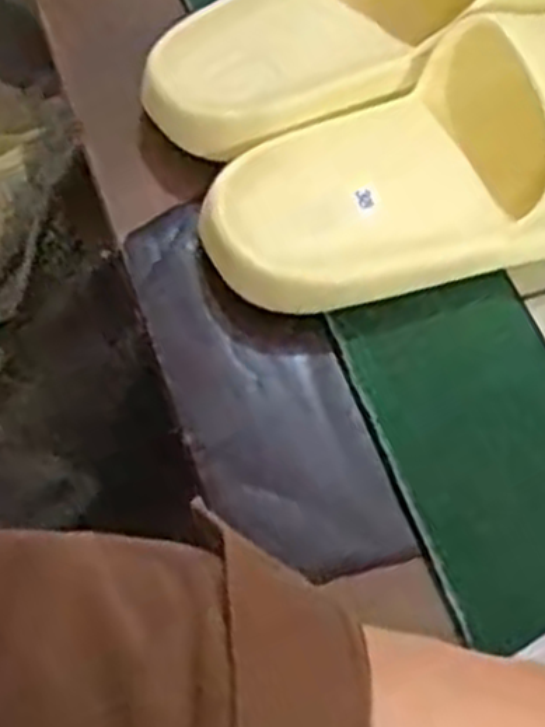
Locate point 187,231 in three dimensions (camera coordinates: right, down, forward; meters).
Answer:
(-0.037, -0.058, 0.468)

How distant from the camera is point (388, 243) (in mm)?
452

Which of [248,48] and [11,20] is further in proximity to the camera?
[11,20]

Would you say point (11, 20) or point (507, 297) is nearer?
point (507, 297)

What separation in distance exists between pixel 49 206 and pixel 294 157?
0.251 meters

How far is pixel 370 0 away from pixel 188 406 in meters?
0.247

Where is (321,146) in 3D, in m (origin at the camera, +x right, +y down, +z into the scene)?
(0.022, -0.096, 0.468)

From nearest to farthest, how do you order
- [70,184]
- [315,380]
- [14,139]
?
[315,380] < [70,184] < [14,139]

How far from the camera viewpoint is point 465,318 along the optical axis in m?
0.452

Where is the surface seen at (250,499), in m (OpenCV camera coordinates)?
(-0.008, 0.051, 0.419)

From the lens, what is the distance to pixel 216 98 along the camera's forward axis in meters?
0.471

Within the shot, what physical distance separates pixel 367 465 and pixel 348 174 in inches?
5.06

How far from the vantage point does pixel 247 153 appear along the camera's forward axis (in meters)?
0.459

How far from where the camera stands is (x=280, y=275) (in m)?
0.441

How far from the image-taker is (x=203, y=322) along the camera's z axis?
44.5 centimetres

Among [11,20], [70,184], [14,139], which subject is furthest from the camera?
[11,20]

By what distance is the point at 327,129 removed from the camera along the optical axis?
0.472m

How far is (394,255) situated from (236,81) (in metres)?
0.107

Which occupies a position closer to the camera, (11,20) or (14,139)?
(14,139)

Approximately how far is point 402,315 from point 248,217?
0.251 feet

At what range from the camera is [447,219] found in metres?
0.455

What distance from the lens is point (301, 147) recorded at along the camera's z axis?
0.466 meters

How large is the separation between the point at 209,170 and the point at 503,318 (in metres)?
0.144
